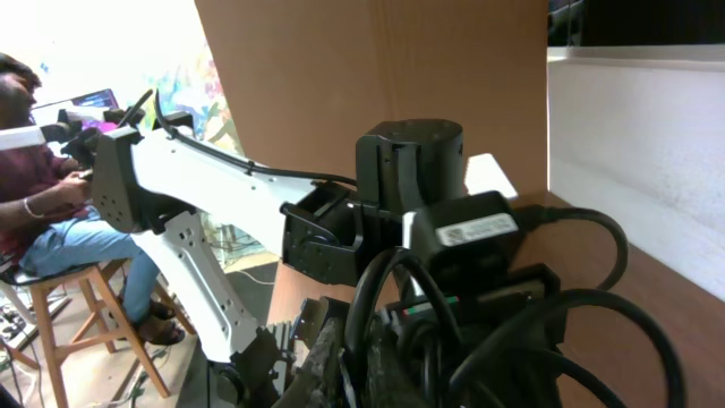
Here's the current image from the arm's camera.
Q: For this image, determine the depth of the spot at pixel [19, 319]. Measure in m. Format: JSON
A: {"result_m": 2.117}
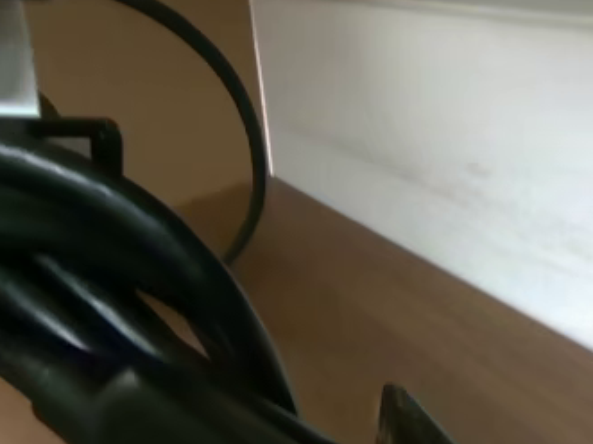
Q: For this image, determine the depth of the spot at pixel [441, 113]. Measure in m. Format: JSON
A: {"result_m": 0.761}
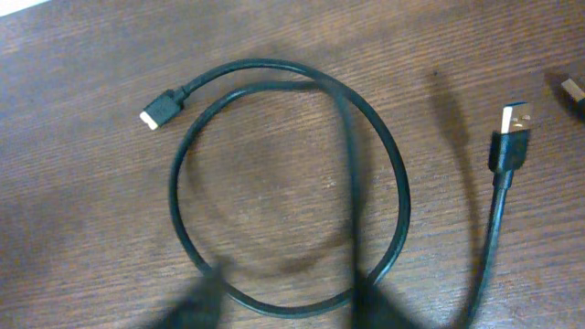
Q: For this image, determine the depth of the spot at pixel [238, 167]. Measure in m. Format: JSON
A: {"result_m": 0.188}
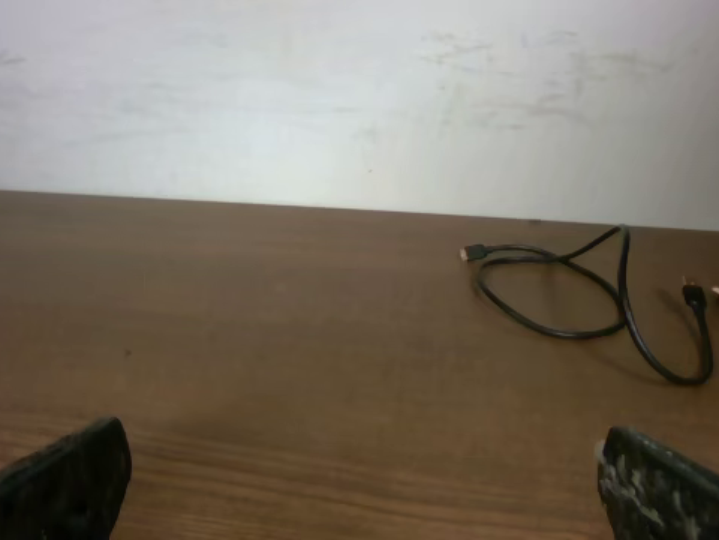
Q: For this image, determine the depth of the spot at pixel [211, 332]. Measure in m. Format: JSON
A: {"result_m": 0.408}
